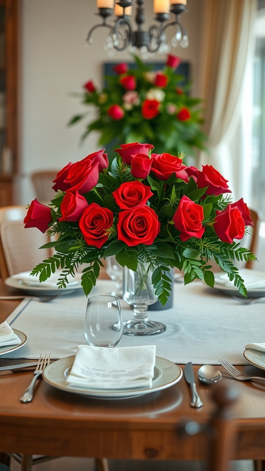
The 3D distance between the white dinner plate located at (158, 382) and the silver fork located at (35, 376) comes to twenty-five centimetres.
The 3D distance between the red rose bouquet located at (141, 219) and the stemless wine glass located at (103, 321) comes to twenty-three centimetres.
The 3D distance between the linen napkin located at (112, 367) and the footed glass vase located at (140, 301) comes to thirty-seven centimetres.
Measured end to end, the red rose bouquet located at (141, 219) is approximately forty-nine centimetres.
